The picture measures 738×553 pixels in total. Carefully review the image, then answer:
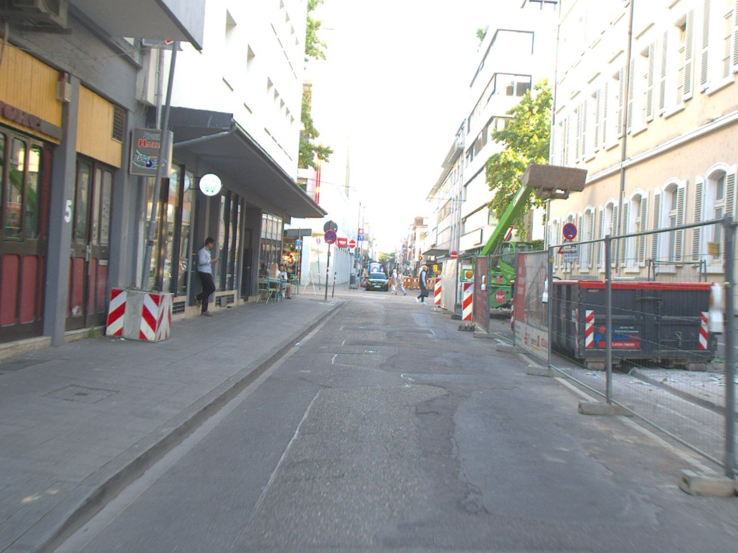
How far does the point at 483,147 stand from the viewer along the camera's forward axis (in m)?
63.0

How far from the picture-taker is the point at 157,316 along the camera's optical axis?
1322cm

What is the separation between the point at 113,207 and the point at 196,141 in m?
2.96

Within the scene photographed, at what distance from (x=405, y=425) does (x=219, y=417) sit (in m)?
2.00

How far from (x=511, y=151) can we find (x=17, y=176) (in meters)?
43.9

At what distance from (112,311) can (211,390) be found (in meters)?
4.46

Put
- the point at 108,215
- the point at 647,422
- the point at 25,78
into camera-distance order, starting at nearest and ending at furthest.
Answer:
the point at 647,422, the point at 25,78, the point at 108,215

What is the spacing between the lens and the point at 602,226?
26685mm

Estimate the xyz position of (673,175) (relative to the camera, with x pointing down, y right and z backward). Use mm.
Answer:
(-2482, 7805, -20421)

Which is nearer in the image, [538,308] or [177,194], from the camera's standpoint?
[538,308]

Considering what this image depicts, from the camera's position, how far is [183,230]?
59.3 ft

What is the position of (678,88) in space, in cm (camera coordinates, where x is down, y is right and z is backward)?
(-469, 811, -2083)

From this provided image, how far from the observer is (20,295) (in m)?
10.5

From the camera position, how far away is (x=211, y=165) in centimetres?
1996

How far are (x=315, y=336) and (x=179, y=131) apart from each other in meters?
5.73

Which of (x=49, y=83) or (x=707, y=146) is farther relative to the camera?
(x=707, y=146)

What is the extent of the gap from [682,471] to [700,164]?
13.8 metres

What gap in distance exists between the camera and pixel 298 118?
35.9m

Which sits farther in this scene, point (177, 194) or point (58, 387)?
point (177, 194)

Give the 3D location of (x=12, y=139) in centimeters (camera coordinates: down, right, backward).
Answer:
(-160, -432, -1007)

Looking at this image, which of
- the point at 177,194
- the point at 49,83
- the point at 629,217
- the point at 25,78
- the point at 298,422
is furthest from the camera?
the point at 629,217

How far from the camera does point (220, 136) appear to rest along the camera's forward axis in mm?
15151

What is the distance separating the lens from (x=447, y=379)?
11.8m
